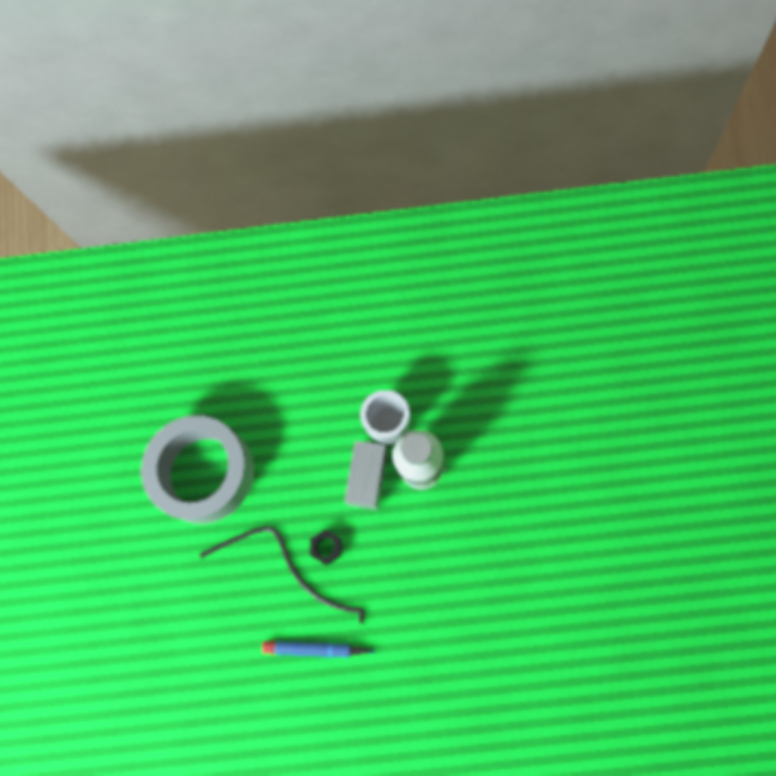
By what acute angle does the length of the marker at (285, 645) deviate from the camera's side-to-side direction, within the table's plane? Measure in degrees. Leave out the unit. 3
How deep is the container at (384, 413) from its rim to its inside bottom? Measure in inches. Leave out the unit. 2
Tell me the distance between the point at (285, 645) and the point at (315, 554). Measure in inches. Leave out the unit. 4
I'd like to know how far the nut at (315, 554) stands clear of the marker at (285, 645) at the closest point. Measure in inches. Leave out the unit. 3
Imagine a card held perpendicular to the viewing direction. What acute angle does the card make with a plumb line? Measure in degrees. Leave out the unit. 75
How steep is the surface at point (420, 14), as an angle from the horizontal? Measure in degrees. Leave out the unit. 90
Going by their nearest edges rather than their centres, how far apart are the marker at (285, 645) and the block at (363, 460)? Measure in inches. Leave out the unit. 5
